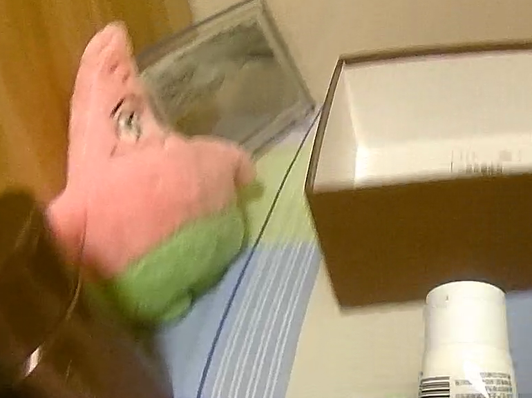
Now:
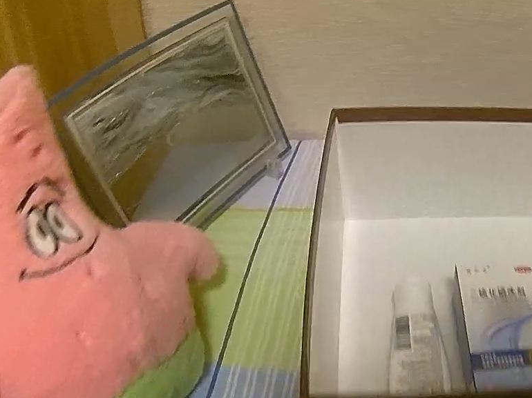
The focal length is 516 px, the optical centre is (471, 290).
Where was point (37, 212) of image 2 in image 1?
[125, 116]
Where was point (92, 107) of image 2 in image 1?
[159, 68]
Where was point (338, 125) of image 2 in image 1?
[344, 69]
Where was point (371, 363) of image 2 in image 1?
hidden
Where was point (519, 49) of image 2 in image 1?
[489, 11]
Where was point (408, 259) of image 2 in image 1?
[406, 169]
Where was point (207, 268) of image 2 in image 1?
[248, 173]
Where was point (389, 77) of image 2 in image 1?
[388, 45]
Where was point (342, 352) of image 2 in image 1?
hidden
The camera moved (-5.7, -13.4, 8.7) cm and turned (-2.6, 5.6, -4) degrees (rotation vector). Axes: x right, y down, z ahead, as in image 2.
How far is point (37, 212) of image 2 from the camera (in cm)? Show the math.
In image 1: (125, 116)
Lens distortion: too large to triangulate
Depth by eye ≈ 21.4 cm
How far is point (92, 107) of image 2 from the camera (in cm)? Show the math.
In image 1: (159, 68)
Lens distortion: too large to triangulate
Depth by eye ≈ 30.0 cm
